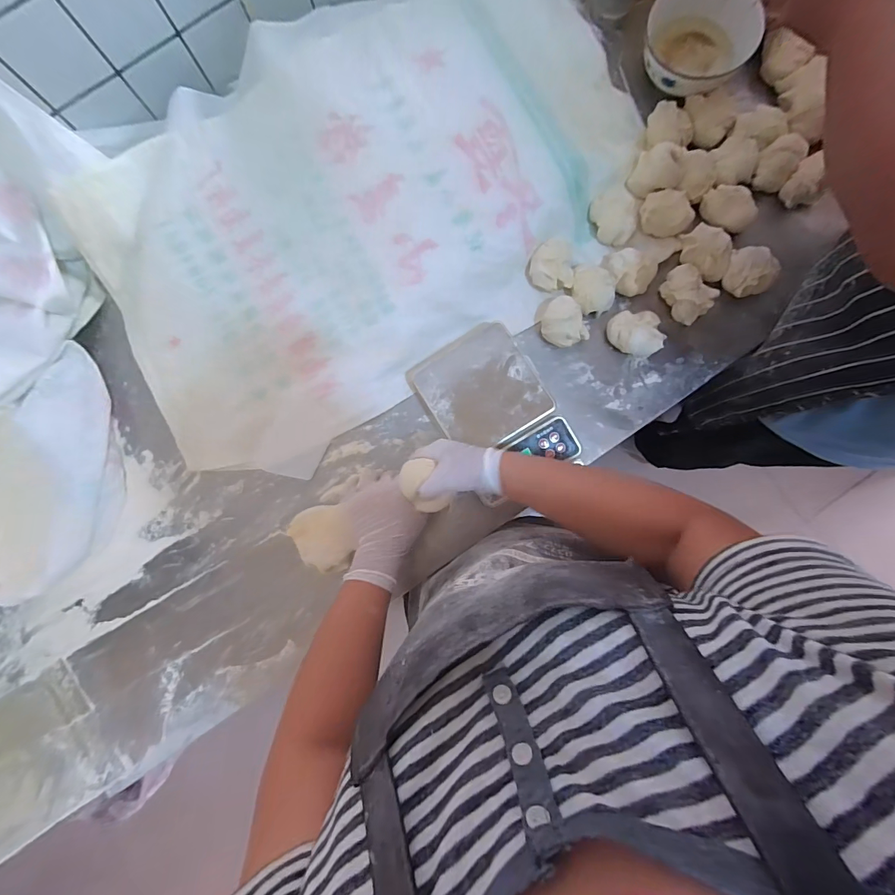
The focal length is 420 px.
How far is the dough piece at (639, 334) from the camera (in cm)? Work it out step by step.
Edges: (605, 336), (666, 336)
True size ≈ 8.4 cm
Apparent size = 666 − 605 = 61 px
Depth = focal length × true size ÷ apparent size = 420 × 8.4 ÷ 61 = 57.8 cm
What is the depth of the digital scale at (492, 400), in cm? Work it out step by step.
Edges: (484, 322), (574, 461)
True size ≈ 22.5 cm
Apparent size = √((574 − 484)² + (461 − 322)²) = 166 px
Depth = focal length × true size ÷ apparent size = 420 × 22.5 ÷ 166 = 56.9 cm
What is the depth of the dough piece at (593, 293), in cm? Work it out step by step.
Edges: (593, 265), (593, 314)
True size ≈ 6.8 cm
Apparent size = 314 − 265 = 49 px
Depth = focal length × true size ÷ apparent size = 420 × 6.8 ÷ 49 = 58.3 cm
